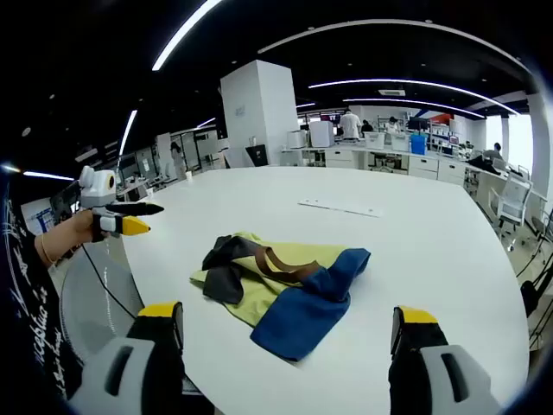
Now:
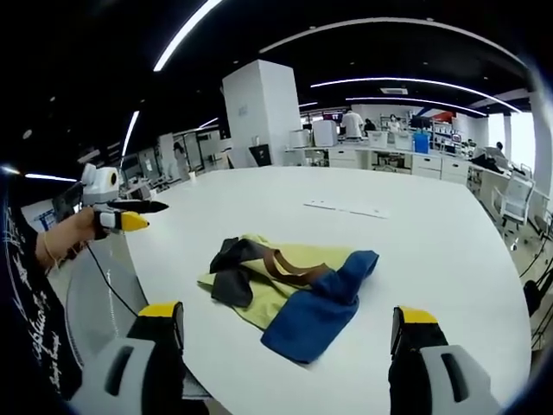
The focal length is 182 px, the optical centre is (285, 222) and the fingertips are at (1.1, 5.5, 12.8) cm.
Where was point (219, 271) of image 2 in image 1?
[211, 268]
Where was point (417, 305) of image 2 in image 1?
[417, 305]
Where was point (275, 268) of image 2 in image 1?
[266, 265]
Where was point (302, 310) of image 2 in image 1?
[293, 307]
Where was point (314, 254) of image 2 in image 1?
[306, 252]
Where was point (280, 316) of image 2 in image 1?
[270, 312]
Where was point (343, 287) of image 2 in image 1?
[334, 284]
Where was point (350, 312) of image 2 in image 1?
[341, 309]
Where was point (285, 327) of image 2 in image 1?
[275, 324]
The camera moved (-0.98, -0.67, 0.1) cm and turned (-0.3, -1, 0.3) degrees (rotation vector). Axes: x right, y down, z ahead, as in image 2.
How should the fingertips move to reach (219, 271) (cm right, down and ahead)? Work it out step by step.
Match in image 1: (211, 268)
Lens distortion: small
Without the rotation = (211, 268) rotated by (0.3, 1, -0.3) degrees = (215, 267)
Shift in x = 215 − 219 = -4 px, too small to triangulate
Depth ≈ 34.7 cm
Right of the camera ≈ -13.6 cm
Down from the camera ≈ 10.1 cm
From the fingertips = (right, down, depth) − fingertips = (-13.6, 10.1, 34.7) − (1.1, 5.5, 12.8) = (-14.7, 4.6, 21.9) cm
Would the fingertips close on that exact spot? no
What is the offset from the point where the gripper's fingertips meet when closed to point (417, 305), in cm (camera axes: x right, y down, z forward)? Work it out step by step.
Match in image 1: (417, 305)
Lens distortion: too large to triangulate
Depth ≈ 21.9 cm
Right of the camera ≈ 22.0 cm
Down from the camera ≈ 13.9 cm
From the fingertips = (right, down, depth) − fingertips = (22.0, 13.9, 21.9) − (1.1, 5.5, 12.8) = (20.9, 8.4, 9.1) cm
Would the fingertips close on that exact spot? no
